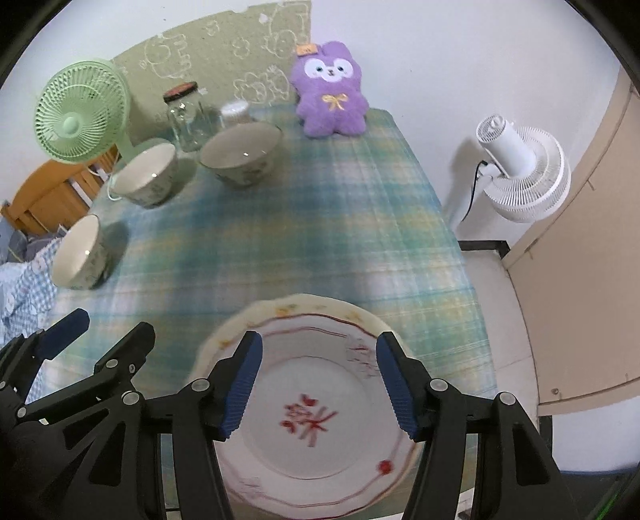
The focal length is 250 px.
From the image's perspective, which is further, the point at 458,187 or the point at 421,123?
the point at 458,187

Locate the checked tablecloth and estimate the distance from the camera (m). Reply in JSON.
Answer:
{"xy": [320, 224], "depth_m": 0.311}

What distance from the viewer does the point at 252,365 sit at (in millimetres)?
100

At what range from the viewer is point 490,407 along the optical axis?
63 millimetres

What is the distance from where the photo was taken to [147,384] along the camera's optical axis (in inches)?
8.42

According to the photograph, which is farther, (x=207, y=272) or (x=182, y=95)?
(x=182, y=95)

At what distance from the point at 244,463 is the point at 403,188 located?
0.39 m

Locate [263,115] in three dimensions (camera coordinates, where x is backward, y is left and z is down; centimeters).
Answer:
(-46.3, 12.3, -35.7)

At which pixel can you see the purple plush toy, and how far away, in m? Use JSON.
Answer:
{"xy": [330, 94], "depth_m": 0.352}

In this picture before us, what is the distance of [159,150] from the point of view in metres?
0.33

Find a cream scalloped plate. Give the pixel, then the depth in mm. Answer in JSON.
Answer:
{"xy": [288, 306], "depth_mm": 215}

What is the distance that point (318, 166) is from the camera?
369 mm

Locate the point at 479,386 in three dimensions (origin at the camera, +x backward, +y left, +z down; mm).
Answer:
(-208, -177, 124)

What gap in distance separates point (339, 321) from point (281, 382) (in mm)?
74

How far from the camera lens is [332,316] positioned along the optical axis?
0.21 m

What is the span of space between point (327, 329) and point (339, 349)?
2.0 centimetres

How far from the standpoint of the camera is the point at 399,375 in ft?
0.28

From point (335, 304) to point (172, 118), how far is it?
1.461ft

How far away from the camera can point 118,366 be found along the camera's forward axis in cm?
8.3

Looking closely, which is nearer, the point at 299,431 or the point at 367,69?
the point at 299,431
